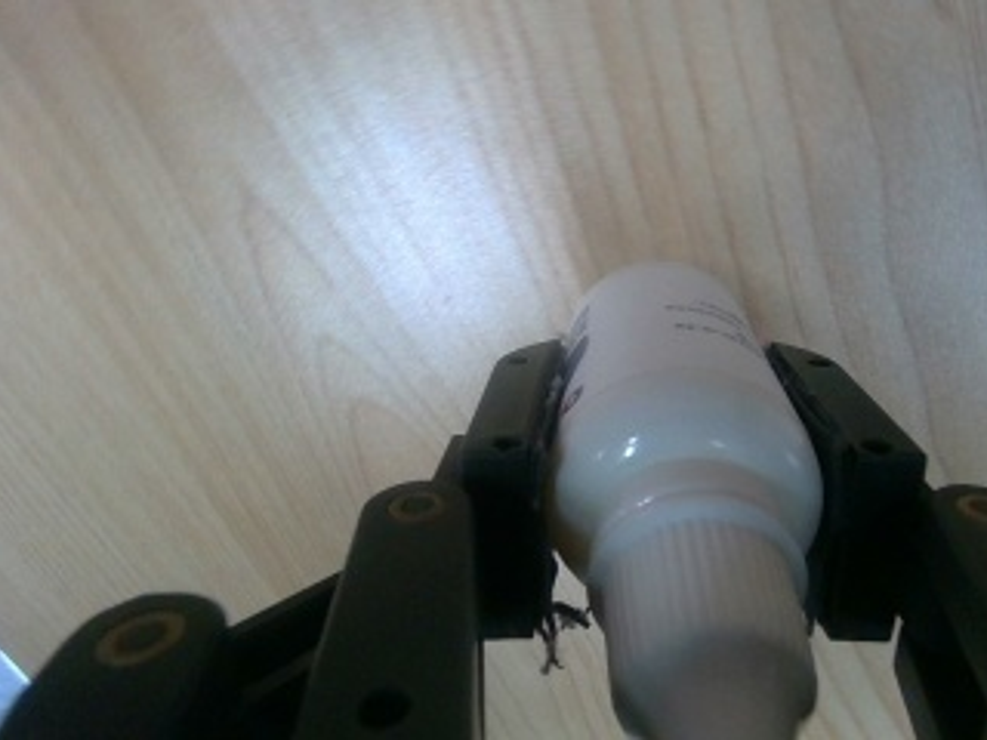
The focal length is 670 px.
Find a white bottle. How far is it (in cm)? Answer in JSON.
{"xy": [683, 504], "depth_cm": 6.8}
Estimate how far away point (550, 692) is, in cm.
17.3
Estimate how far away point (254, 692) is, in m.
0.062
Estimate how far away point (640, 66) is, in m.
0.117
